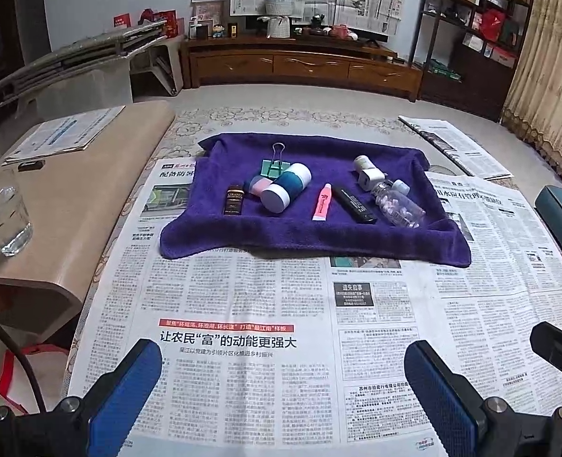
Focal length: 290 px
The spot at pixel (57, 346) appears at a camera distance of 38.2cm.
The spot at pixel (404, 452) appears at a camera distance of 18.1cm.
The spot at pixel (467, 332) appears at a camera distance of 26.7cm.
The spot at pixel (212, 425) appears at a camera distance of 19.9cm.
